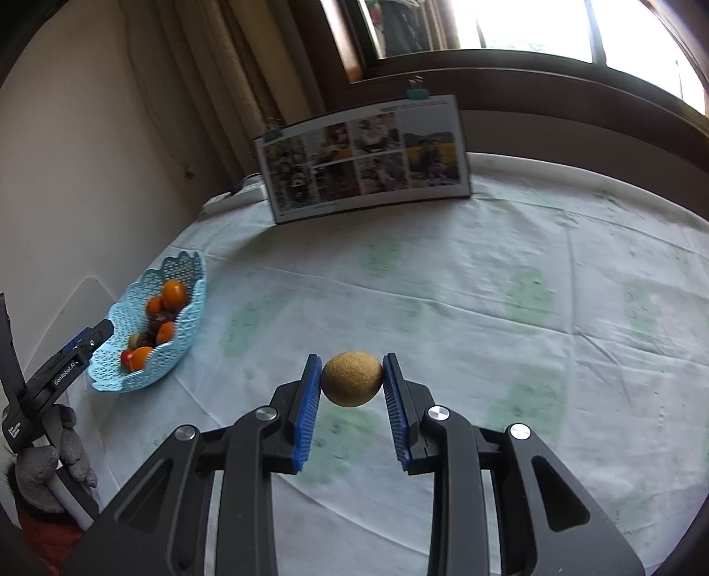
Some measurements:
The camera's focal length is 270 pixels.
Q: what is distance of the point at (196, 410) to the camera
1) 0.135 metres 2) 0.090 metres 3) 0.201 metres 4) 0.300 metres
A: 3
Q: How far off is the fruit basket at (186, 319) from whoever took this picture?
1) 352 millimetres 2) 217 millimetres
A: 2
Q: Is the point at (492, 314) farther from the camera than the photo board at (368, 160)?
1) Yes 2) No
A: 2
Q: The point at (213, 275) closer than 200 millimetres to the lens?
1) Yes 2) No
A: 2
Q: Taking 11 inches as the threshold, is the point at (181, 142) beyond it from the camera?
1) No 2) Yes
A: 2
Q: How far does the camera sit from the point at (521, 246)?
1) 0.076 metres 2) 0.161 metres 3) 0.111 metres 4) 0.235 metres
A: 4
